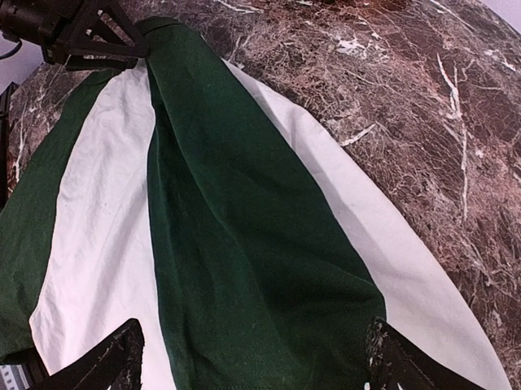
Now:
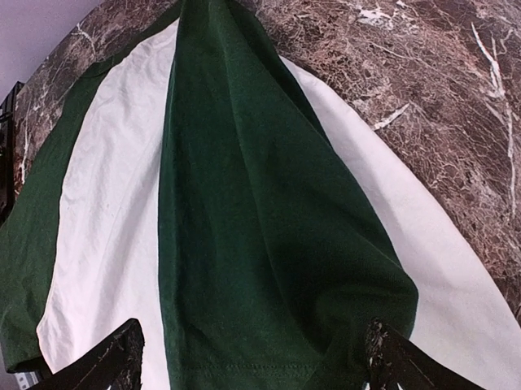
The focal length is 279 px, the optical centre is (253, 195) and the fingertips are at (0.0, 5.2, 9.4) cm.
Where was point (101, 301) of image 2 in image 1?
[98, 291]
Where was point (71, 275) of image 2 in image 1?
[66, 268]
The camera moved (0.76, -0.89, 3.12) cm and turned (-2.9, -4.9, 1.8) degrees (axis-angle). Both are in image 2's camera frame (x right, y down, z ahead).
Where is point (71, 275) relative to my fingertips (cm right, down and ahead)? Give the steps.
In image 1: (66, 268)
Lens distortion: significant, but it mostly cancels in the depth
With the camera's turn undone = (66, 268) rotated by (2.9, 4.9, -1.8) degrees = (103, 255)
Disparity in x = 103 - 71 = 32 px
Pixels from centre = 103 - 253 = -150 px
Depth = (focal length * move right - pixels from centre * move ahead) / disparity = (279 * 0.76 - (-150) * 3.12) / 32 = (212.04 - (-468)) / 32 = 680.04 / 32 = 21.3 cm
Right of the camera: about -16.9 cm
Down from the camera: about 7.4 cm
Offset = (right, down, depth) - fingertips = (-16.9, 7.4, 21.3) - (0.0, 5.2, 9.4) = (-16.9, 2.2, 11.9) cm
Between the fingers? no
